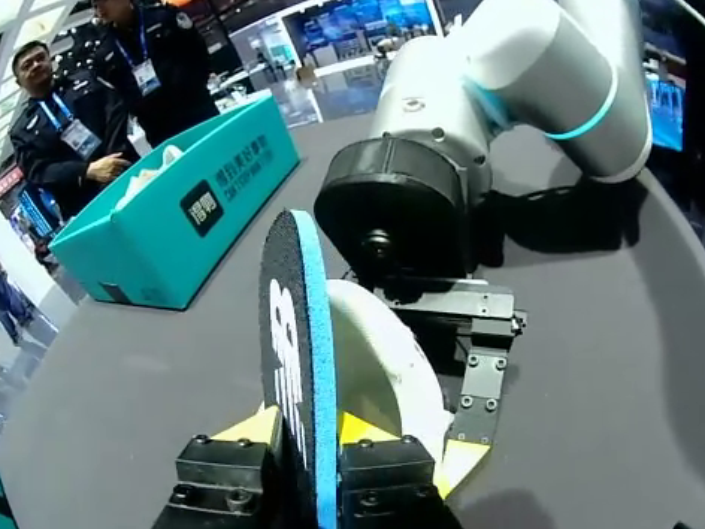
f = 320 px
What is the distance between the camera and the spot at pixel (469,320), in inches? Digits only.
5.7

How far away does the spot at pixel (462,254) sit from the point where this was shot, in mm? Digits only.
147

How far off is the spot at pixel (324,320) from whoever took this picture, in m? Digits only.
0.083

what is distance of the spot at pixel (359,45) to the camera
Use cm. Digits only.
435.8

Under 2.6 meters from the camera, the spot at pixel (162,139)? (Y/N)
Y

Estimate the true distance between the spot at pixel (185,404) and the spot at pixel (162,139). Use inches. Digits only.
48.3

